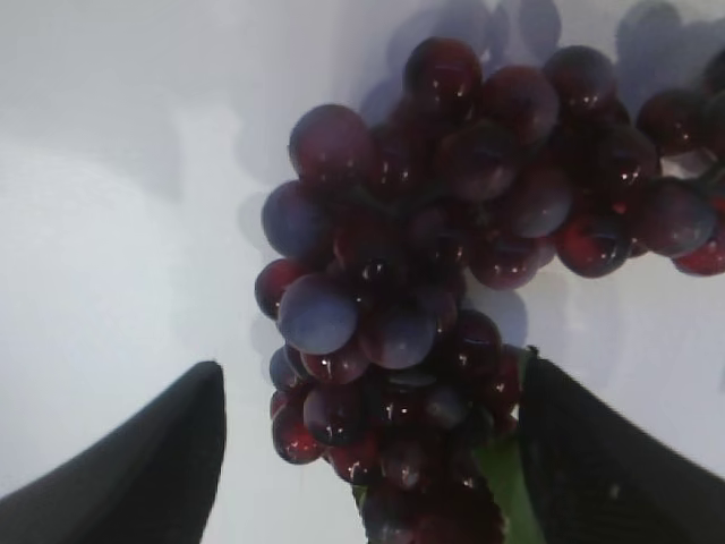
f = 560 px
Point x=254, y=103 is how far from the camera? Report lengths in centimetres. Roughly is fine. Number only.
16

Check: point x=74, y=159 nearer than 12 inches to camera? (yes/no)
Yes

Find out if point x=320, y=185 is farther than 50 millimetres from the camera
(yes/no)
Yes

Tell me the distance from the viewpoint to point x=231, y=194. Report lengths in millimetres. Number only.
169

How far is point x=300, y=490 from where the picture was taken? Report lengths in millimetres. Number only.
223

